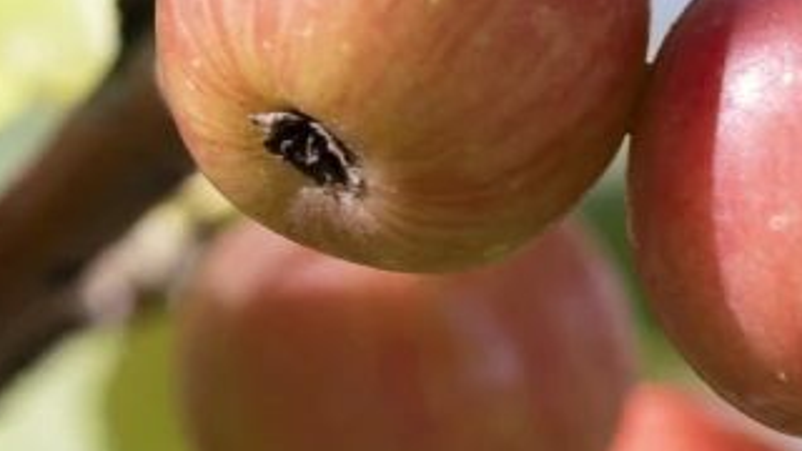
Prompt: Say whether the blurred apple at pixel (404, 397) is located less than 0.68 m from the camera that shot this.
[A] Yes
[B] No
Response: A

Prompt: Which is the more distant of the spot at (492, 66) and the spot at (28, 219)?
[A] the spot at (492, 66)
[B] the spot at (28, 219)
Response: B

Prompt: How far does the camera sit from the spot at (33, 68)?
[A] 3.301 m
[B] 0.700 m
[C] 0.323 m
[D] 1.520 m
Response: C

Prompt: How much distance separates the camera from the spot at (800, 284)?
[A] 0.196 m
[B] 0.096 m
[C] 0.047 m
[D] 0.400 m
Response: A

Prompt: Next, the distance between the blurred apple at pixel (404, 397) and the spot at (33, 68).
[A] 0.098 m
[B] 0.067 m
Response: B

